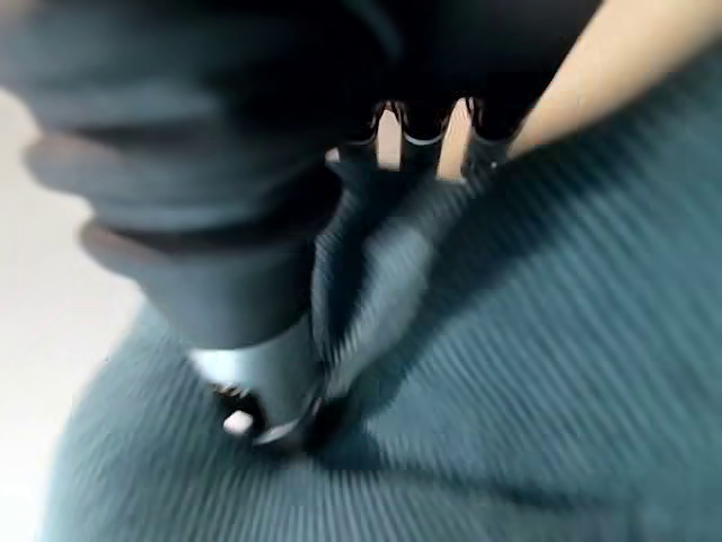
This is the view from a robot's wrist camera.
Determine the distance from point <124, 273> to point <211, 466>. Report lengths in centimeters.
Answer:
4.1
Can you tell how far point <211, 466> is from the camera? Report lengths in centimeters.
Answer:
7.1
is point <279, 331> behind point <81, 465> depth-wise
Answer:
No.
